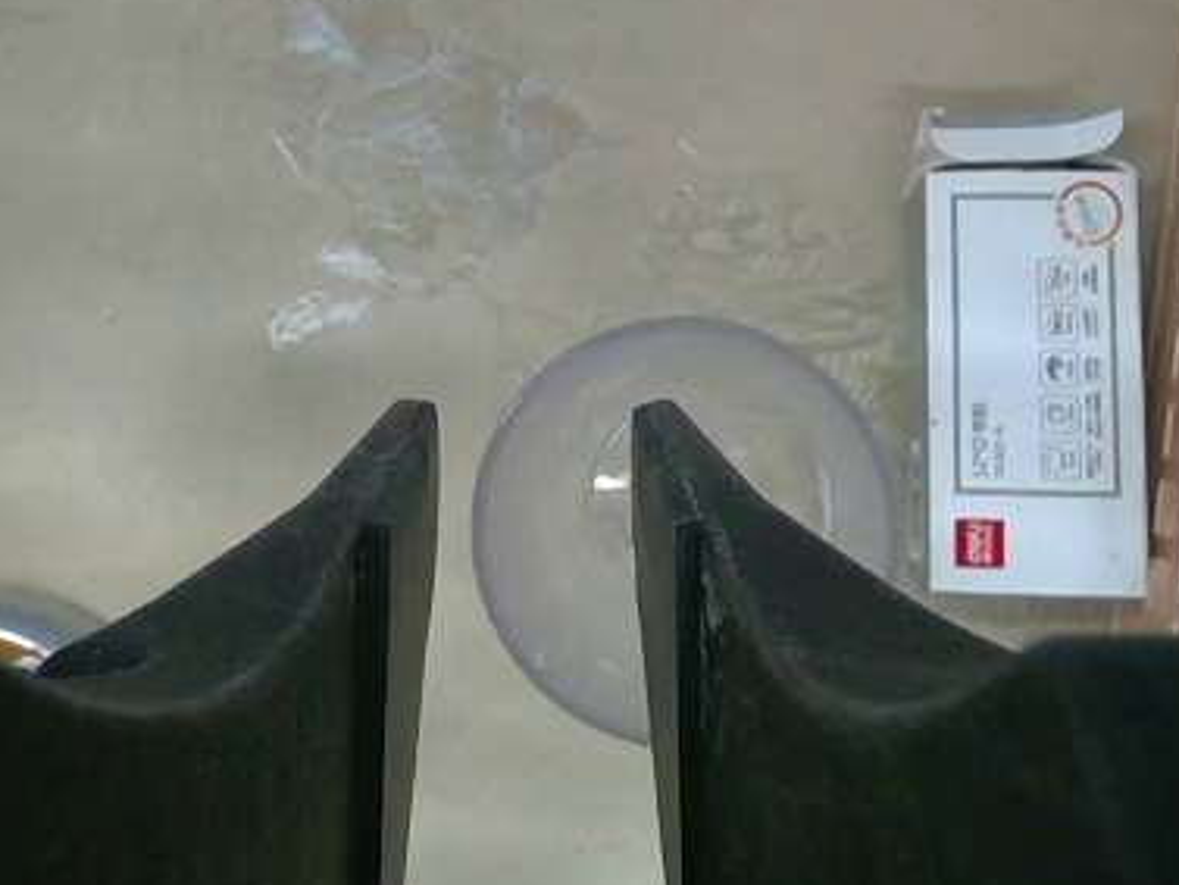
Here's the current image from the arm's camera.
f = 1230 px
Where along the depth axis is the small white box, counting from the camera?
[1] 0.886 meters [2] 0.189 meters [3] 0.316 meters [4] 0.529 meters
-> 3
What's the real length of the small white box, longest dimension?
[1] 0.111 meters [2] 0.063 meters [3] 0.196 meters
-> 1
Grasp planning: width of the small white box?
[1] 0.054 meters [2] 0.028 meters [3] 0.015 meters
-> 1
